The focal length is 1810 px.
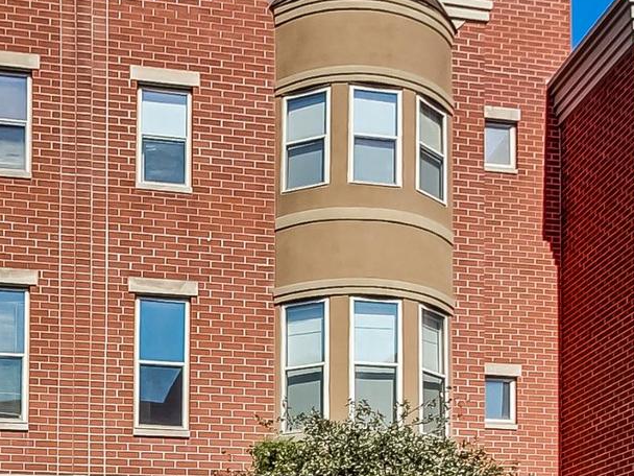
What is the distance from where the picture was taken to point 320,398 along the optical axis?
24799 millimetres

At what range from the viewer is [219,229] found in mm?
25540

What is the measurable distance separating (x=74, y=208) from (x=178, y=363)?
8.48 feet

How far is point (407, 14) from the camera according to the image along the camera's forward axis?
25990mm

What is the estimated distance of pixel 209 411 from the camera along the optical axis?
2502 cm

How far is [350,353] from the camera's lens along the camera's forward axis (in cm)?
2479

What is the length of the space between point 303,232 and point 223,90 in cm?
238

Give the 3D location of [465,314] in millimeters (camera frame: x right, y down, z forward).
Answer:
(2235, 1153, 27225)

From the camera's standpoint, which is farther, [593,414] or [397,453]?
[593,414]

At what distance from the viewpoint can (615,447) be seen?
25828 mm

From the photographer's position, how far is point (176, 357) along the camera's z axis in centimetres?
2516

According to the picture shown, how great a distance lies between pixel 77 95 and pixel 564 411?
8820 millimetres

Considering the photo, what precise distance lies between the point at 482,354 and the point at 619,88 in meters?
4.47

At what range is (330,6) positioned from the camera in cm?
2571

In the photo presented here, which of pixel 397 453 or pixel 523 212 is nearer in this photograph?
pixel 397 453

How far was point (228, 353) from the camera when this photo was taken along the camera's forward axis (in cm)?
2525

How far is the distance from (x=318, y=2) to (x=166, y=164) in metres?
3.15

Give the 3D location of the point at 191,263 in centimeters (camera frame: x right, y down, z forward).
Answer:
(-175, 36, 2535)

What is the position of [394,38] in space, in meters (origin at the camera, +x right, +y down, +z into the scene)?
(1.11, -2.84, 25.81)

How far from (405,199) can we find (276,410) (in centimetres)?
345

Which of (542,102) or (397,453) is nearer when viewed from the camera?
(397,453)
